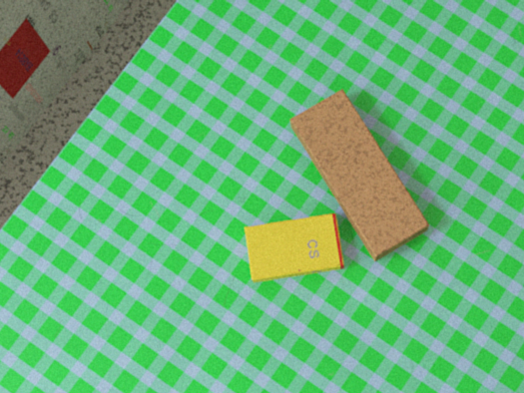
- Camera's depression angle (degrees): 75
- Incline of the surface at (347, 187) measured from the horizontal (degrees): 0
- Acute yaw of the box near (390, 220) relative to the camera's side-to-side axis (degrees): 60
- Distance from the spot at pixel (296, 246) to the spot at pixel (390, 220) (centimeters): 6
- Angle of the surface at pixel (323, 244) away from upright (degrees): 90
